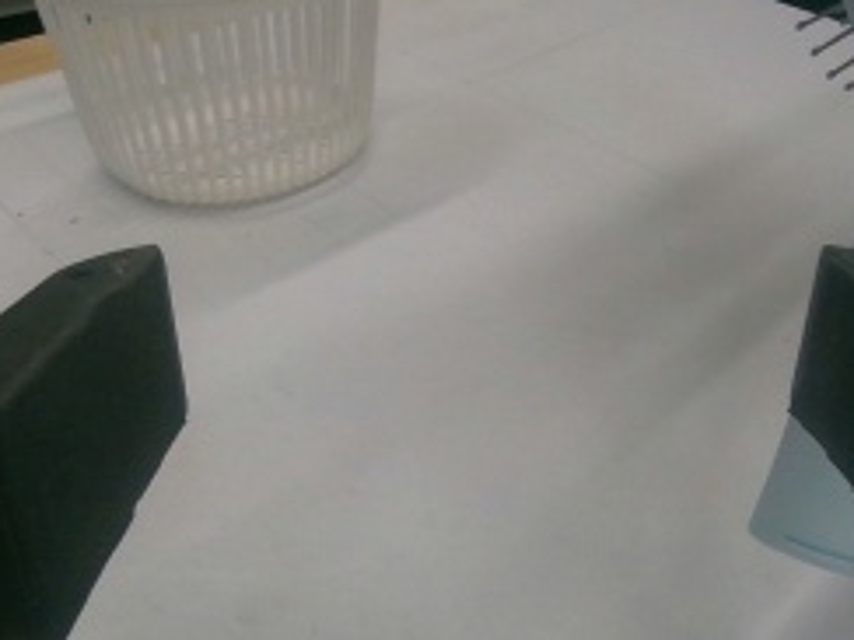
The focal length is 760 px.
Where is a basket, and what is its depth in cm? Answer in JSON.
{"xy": [208, 12], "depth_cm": 26.5}
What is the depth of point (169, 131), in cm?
29.7
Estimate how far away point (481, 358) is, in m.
0.27
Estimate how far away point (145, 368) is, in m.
0.08
